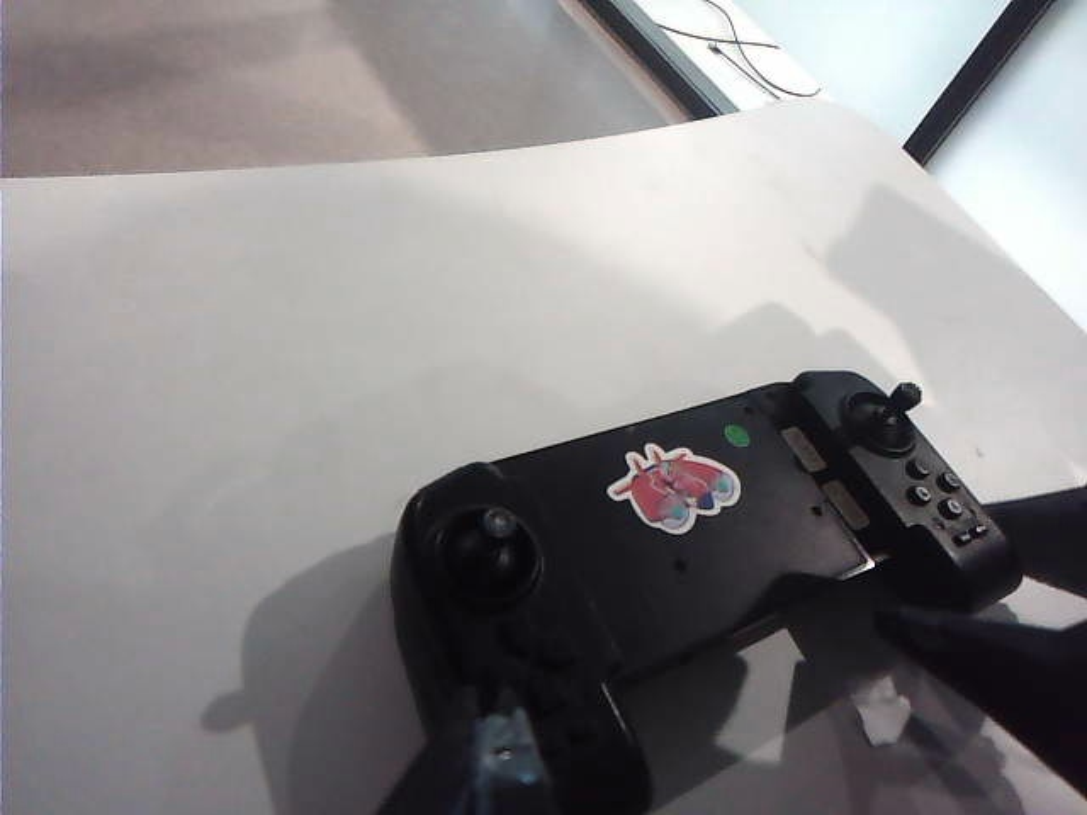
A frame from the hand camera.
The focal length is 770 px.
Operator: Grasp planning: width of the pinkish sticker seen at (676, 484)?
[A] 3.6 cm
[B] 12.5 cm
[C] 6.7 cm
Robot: [A] 3.6 cm
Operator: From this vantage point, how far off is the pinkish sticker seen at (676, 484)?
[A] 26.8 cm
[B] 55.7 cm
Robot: [A] 26.8 cm
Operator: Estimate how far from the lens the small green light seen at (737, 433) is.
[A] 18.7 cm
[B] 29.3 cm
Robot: [B] 29.3 cm
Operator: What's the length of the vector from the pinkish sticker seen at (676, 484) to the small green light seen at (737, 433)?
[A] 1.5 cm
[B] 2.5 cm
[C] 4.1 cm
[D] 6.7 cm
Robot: [C] 4.1 cm
